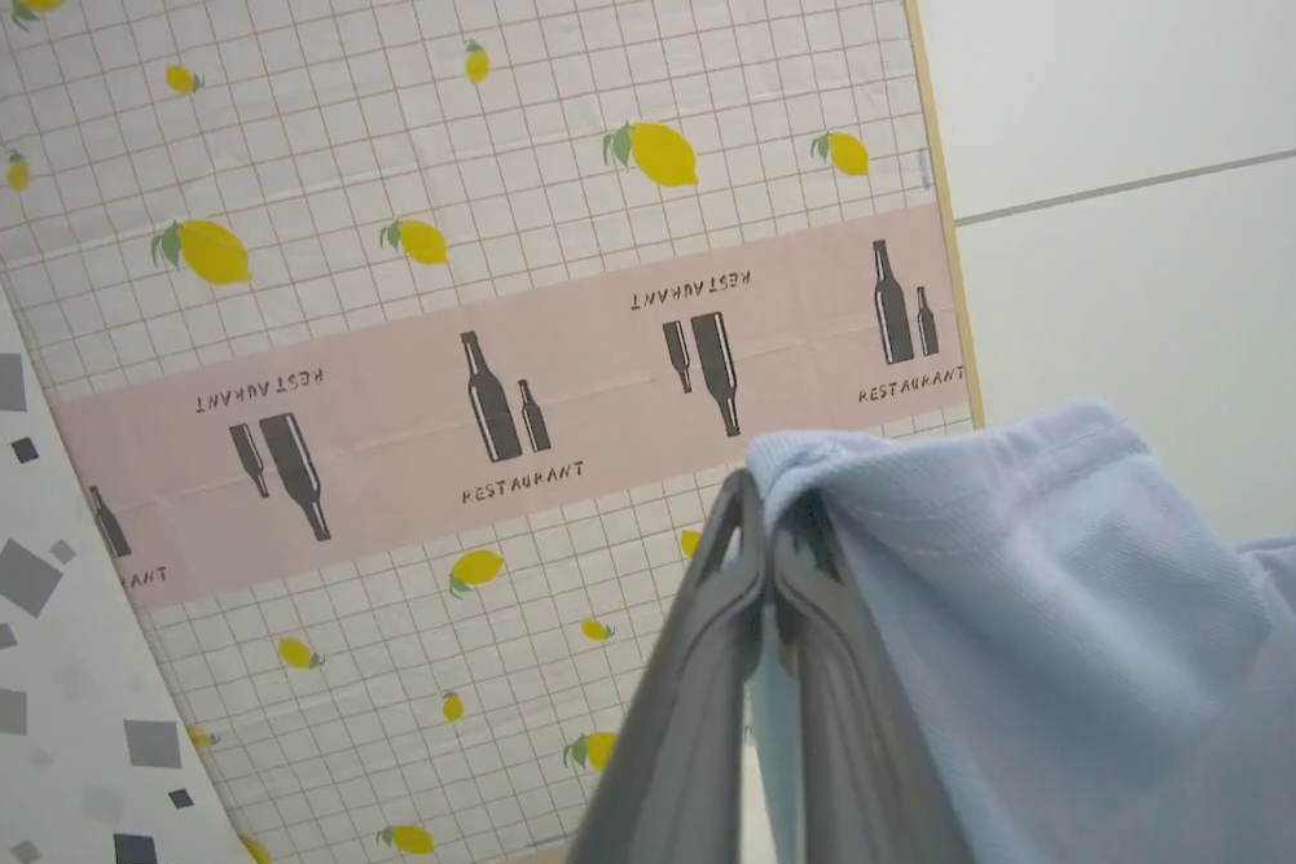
1. What's the end-to-end length of the printed panel?
A) 0.850 m
B) 1.716 m
C) 1.208 m
D) 2.437 m
C) 1.208 m
2. Would you mind estimating how wide the printed panel is?
A) 0.176 m
B) 0.297 m
B) 0.297 m
3. Estimate the camera's range to the printed panel.
A) 0.394 m
B) 0.829 m
B) 0.829 m
